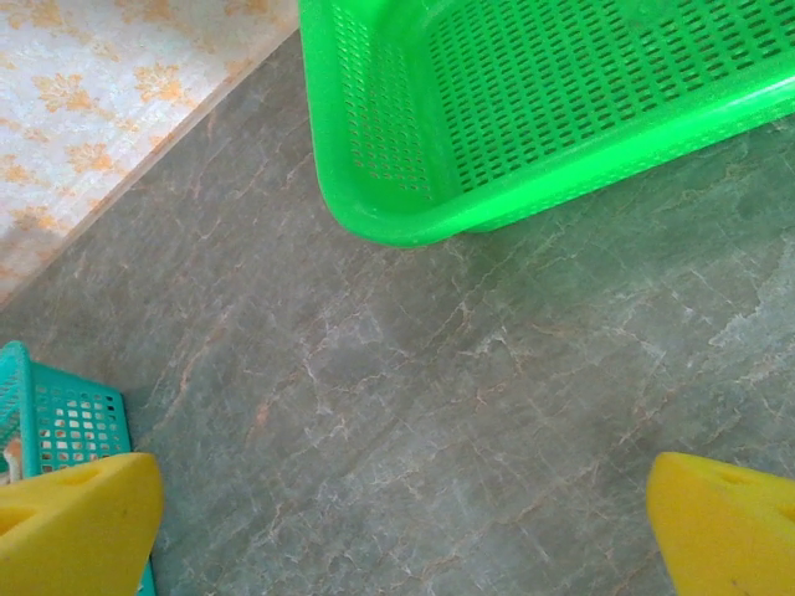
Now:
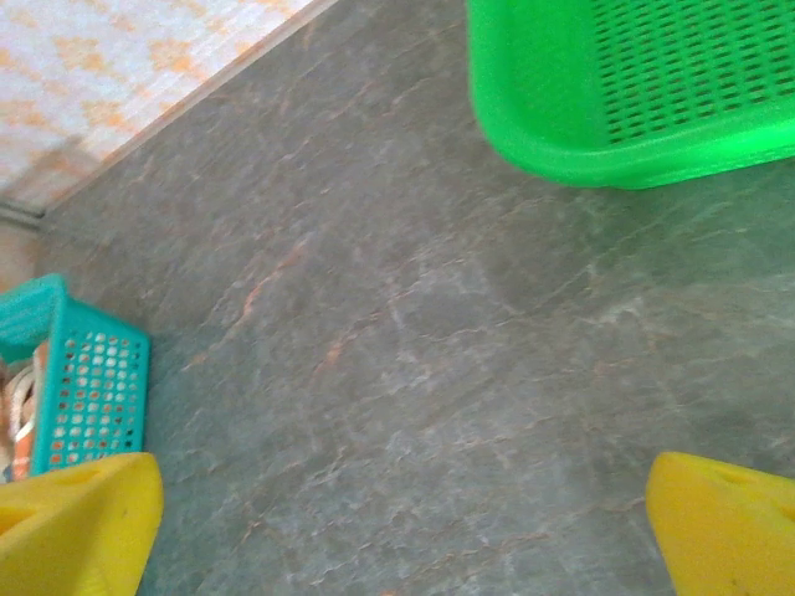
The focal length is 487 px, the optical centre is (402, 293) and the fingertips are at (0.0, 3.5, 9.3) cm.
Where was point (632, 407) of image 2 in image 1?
[511, 426]
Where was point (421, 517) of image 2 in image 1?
[353, 559]
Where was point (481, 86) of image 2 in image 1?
[324, 174]
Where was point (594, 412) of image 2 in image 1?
[481, 435]
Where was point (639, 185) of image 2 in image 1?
[490, 227]
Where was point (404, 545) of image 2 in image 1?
[342, 589]
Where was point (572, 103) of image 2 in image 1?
[427, 163]
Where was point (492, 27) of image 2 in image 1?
[328, 119]
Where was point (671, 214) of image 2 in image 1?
[519, 248]
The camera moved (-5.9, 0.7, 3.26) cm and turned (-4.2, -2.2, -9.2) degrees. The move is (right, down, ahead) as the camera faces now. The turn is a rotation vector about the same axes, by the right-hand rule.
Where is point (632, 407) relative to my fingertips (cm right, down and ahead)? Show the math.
In image 1: (511, 426)
Lens distortion: small
Corrected for the turn = (511, 426) rotated by (4.2, 2.2, 9.2) degrees = (509, 406)
Disparity in x = 509 − 632 = -123 px
Pixels from centre = 509 − 402 = 107 px
Depth = (focal length × move right − pixels from centre × move ahead) ÷ disparity = (487 × (-5.9) − 107 × 3.26) ÷ (-123) = (-2873.3 − 348.82) ÷ (-123) = -3222.12 ÷ (-123) = 26.2 cm
Right of the camera = (x − centre x) × depth ÷ focal length = (632 − 402) × 26.2 ÷ 487 = 12.4 cm
Down from the camera = (y − centre y) × depth ÷ focal length = (407 − 293) × 26.2 ÷ 487 = 6.1 cm
From the fingertips = (right, down, depth) − fingertips = (12.4, 6.1, 26.2) − (0.0, 3.5, 9.3) = (12.4, 2.6, 16.9) cm
Between the fingers? no
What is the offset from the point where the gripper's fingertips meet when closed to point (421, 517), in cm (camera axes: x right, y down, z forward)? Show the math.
In image 1: (353, 559)
Lens distortion: small
Corrected for the turn = (353, 559) rotated by (4.2, 2.2, 9.2) degrees = (336, 504)
Disparity in x = 336 − 421 = -85 px
Pixels from centre = 336 − 402 = -66 px
Depth = (focal length × move right − pixels from centre × move ahead) ÷ disparity = (487 × (-5.9) − (-66) × 3.26) ÷ (-85) = (-2873.3 − (-215.16)) ÷ (-85) = -2658.14 ÷ (-85) = 31.3 cm
Right of the camera = (x − centre x) × depth ÷ focal length = (421 − 402) × 31.3 ÷ 487 = 1.2 cm
Down from the camera = (y − centre y) × depth ÷ focal length = (517 − 293) × 31.3 ÷ 487 = 14.4 cm
From the fingertips = (right, down, depth) − fingertips = (1.2, 14.4, 31.3) − (0.0, 3.5, 9.3) = (1.2, 10.9, 22.0) cm
Between the fingers? no
